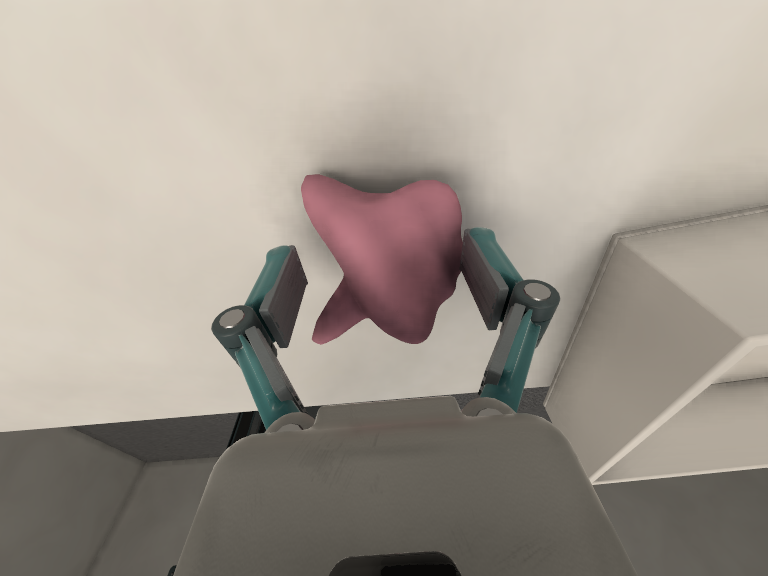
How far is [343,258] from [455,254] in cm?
6.4

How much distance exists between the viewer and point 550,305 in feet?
0.29

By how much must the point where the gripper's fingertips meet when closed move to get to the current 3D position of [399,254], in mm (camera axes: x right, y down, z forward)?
(8, -2, -23)

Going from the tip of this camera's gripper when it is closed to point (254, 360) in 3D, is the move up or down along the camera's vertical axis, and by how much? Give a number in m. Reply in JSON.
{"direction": "down", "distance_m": 0.035}

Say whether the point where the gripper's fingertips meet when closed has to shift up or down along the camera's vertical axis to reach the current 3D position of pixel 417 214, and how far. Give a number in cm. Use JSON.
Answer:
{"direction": "up", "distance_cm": 1.8}

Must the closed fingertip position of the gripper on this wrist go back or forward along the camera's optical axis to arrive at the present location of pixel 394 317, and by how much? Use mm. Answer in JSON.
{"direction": "back", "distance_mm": 25}

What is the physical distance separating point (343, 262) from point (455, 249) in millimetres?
62

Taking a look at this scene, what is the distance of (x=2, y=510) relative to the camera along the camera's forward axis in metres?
1.57

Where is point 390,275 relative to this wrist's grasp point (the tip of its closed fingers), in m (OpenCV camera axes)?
(0.004, 0.007, -0.024)

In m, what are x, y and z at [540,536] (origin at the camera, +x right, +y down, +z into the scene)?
(0.023, 0.036, 0.040)

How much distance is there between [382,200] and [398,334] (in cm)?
5.7

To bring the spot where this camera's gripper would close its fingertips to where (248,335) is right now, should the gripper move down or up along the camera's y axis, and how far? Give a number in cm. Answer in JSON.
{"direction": "down", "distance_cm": 2.8}

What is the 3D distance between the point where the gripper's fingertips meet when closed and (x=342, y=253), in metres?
0.03

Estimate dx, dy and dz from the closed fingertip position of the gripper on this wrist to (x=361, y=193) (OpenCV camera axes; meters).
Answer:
(-0.011, -0.037, 0.007)

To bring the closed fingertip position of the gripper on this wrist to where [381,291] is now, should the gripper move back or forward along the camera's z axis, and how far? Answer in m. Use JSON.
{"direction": "back", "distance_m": 0.024}

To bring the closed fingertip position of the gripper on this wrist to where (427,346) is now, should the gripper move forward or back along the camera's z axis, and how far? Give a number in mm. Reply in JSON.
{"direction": "forward", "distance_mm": 126}

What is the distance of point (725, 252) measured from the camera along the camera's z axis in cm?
15.4

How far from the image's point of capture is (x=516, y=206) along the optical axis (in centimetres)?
16.9

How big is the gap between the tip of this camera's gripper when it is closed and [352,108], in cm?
7.5

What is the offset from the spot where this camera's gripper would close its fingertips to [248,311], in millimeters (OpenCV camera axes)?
(-48, 21, -37)
